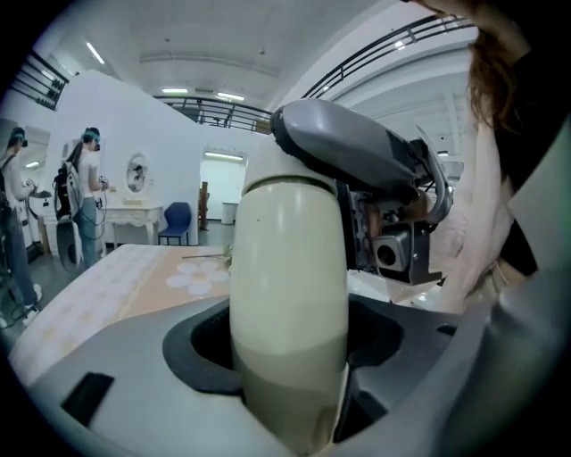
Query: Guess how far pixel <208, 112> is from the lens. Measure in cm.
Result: 290.3 cm
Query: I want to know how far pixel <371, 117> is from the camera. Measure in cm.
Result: 160.2 cm
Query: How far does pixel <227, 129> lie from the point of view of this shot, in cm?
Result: 304.6 cm
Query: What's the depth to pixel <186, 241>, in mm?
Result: 1835 mm
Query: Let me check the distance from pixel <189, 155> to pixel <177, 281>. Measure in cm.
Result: 232.4 cm
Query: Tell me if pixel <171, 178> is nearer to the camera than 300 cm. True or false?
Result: true
